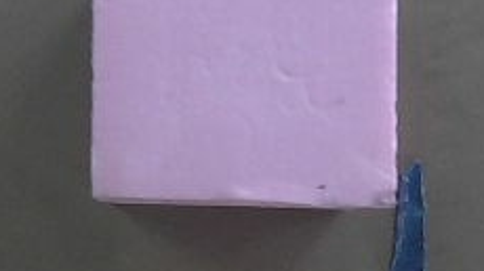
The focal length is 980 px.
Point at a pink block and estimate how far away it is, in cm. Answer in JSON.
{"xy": [243, 36], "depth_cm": 19.5}
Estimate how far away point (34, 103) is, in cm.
24.9
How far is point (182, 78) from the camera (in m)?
0.19
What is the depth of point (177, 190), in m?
0.19
